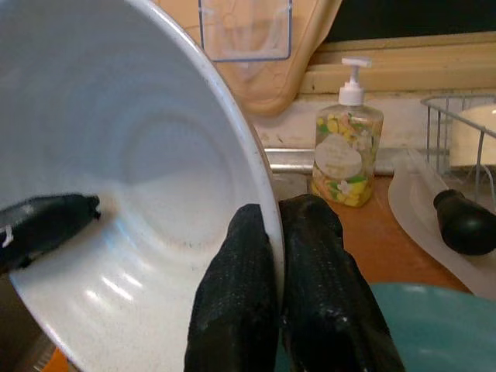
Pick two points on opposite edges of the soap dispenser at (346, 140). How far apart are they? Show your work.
True span ~ 18.4 cm
Opposite edges: (337, 201), (359, 57)
Span in pixels = sqrt((359 - 337)**2 + (201 - 57)**2) = 146 px
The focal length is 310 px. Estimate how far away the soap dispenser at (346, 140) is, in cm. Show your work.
Depth = focal length * true span / span in pixels = 310 * 18.4 / 146 = 39.1 cm
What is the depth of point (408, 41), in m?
0.500
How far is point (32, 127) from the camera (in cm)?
15.5
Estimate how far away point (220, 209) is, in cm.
14.0
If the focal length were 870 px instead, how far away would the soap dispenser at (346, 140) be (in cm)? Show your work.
Depth = focal length * true span / span in pixels = 870 * 18.4 / 146 = 109.6 cm
